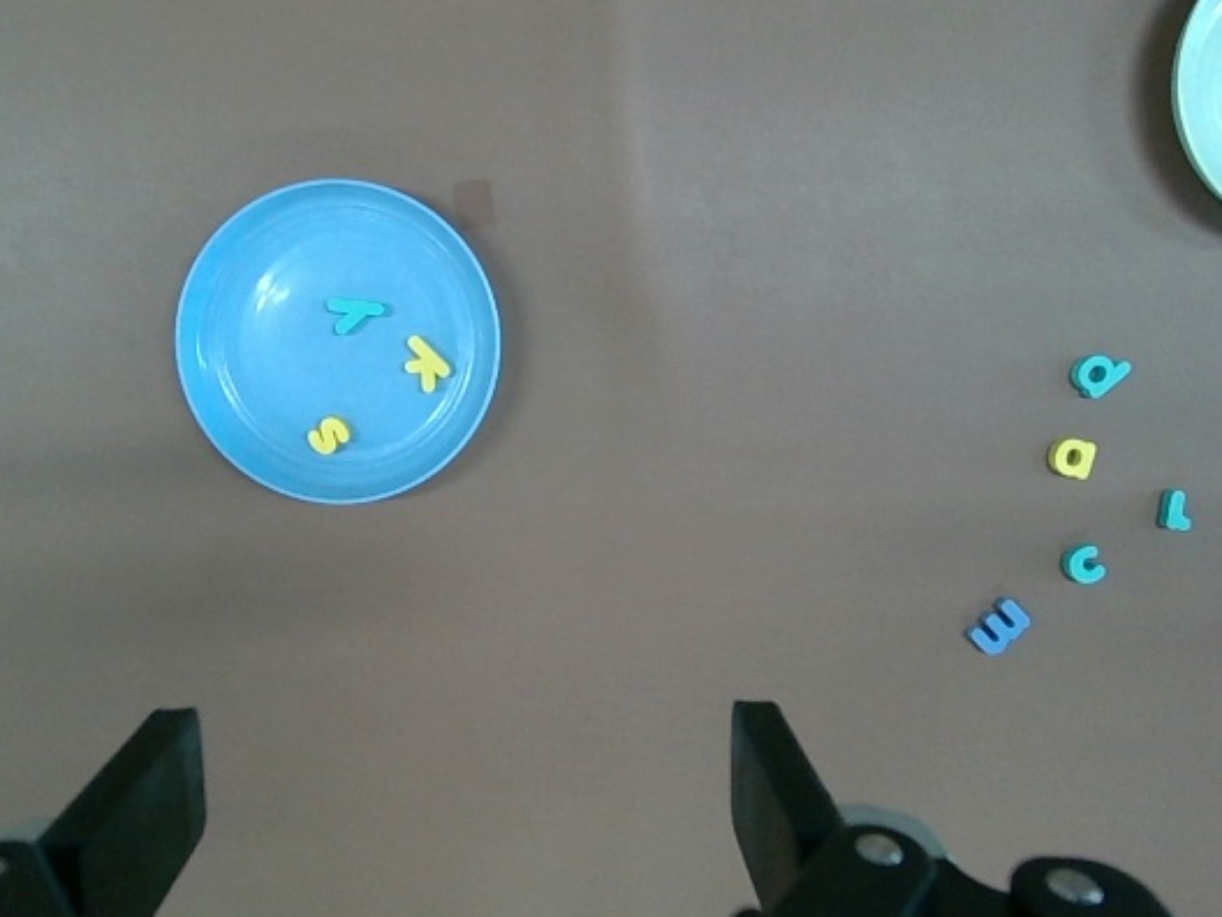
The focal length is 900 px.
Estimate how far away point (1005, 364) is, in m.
0.578
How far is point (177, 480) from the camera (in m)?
0.579
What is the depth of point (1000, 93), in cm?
56.2
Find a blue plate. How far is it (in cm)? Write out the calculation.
Location: (339, 320)
Edge pixels: (337, 181), (337, 503)
Size in the image = 503 - 181 = 322 px
Real size ≈ 19.8 cm
Depth = focal length * real size / size in the image = 900 * 19.8 / 322 = 55.3 cm
